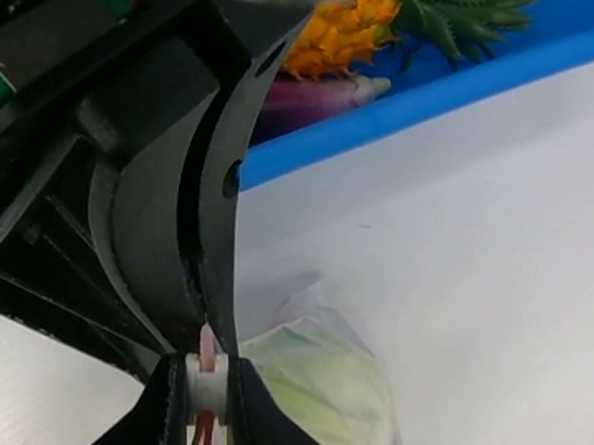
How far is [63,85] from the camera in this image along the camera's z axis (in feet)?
0.268

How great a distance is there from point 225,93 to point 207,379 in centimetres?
6.0

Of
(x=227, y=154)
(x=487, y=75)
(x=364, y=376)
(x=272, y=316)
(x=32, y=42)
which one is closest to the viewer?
(x=32, y=42)

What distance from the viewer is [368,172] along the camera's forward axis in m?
0.468

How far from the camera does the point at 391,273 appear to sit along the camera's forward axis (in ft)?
1.517

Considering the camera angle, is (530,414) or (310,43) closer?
(310,43)

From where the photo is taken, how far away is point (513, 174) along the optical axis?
19.96 inches

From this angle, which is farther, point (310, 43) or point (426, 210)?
point (426, 210)

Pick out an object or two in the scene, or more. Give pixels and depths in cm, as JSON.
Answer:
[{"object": "pink-white zipper", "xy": [209, 351], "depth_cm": 14.1}]

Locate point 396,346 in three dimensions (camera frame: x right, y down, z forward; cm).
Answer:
(6.8, 8.7, 45.5)

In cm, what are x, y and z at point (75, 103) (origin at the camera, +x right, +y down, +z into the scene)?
(-3.0, -1.6, 8.7)

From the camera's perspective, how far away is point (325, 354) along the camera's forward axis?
0.284 m

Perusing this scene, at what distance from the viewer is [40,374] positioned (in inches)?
14.71

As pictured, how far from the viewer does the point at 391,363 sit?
1.484 feet

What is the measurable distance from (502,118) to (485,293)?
13.2 cm

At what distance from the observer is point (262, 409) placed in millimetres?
107

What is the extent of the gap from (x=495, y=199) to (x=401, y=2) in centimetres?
16.7

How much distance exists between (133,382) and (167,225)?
29.5 centimetres
